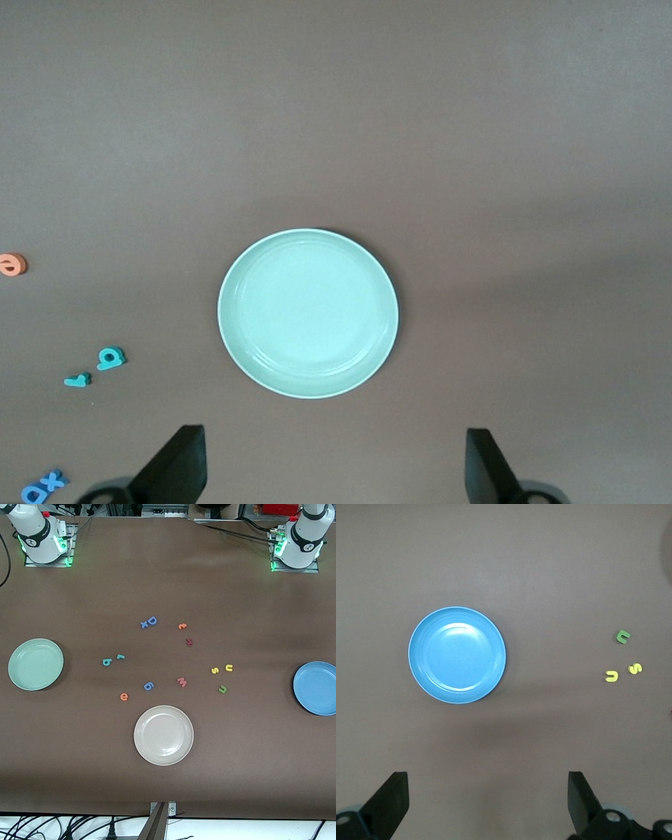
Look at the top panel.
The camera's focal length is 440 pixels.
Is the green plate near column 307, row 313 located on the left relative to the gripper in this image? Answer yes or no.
Yes
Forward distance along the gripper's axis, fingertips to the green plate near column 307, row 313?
About 0.346 meters
